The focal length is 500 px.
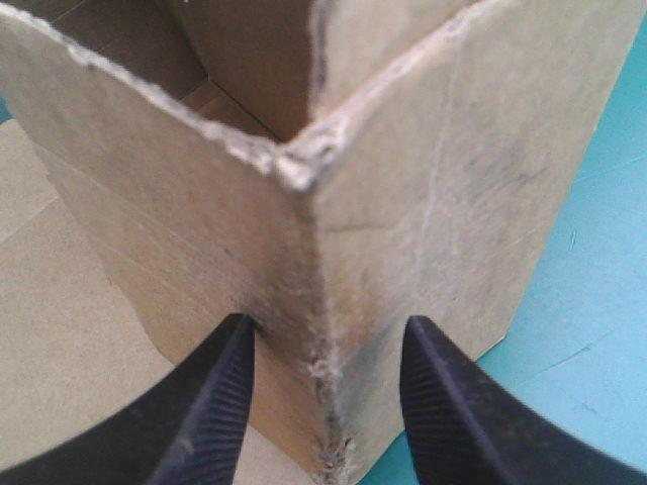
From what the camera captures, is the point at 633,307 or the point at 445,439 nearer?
the point at 445,439

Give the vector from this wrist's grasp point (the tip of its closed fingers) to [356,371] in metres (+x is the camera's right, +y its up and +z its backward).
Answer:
(0.007, -0.006, -0.004)

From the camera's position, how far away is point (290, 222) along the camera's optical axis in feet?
0.26

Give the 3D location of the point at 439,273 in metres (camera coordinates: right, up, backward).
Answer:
(0.030, -0.014, -0.129)

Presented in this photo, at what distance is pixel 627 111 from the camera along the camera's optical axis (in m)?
0.28

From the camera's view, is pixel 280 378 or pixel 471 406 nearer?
pixel 471 406

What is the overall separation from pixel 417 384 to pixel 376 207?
1.61 inches

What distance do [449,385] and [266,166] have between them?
0.05 m

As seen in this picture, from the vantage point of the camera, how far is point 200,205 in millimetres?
97

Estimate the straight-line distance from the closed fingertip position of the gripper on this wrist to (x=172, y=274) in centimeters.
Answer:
5.4

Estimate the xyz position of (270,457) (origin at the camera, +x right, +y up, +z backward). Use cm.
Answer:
(-2.4, -11.1, -23.4)

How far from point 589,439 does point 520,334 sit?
4.9 cm

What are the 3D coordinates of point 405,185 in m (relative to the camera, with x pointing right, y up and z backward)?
(0.015, 0.006, -0.091)

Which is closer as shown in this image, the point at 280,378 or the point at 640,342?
the point at 280,378

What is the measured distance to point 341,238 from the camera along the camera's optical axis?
0.278ft

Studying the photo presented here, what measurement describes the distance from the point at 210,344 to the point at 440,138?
0.06 meters

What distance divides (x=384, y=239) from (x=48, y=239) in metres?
0.30

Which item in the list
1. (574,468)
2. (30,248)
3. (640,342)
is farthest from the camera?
(30,248)

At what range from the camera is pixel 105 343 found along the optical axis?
0.28 meters

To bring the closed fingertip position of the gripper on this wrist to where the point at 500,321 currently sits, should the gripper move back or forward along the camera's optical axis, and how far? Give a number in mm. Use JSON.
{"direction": "forward", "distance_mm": 102}

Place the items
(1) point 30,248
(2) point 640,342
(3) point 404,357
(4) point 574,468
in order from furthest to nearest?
(1) point 30,248 > (2) point 640,342 > (3) point 404,357 > (4) point 574,468

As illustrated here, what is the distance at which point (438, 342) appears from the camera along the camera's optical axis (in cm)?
10.3

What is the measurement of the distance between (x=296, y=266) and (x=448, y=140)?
0.04m

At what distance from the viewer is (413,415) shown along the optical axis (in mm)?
107

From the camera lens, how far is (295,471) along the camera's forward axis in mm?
228

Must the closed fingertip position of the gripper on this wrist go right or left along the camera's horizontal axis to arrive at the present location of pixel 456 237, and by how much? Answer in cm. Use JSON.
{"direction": "right", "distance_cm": 3.2}

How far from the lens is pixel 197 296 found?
143 mm
